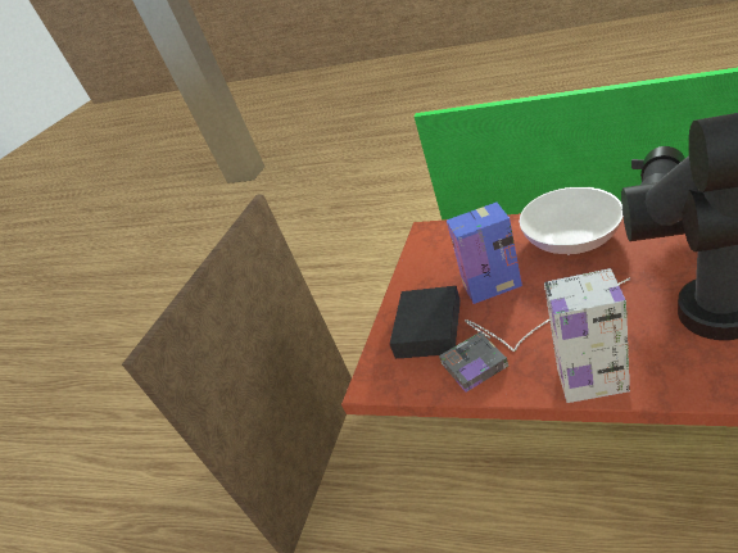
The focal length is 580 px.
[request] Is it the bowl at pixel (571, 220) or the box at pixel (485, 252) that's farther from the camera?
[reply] The bowl.
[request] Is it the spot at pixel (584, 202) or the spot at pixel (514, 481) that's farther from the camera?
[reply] The spot at pixel (514, 481).
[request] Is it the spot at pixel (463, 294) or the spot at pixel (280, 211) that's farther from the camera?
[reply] The spot at pixel (280, 211).
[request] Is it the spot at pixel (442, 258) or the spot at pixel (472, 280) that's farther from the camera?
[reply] The spot at pixel (442, 258).
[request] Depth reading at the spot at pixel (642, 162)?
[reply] Around 1028 mm.
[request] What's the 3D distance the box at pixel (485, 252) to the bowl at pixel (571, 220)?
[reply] Around 271 mm.
